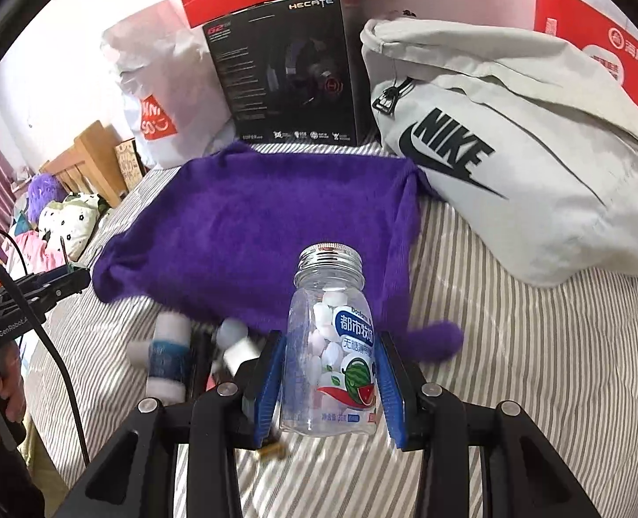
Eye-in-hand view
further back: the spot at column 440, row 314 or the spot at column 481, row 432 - the spot at column 440, row 314
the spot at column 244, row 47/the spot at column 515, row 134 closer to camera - the spot at column 515, row 134
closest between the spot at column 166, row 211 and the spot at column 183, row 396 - the spot at column 183, row 396
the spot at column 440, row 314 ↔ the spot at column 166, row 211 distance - 354 mm
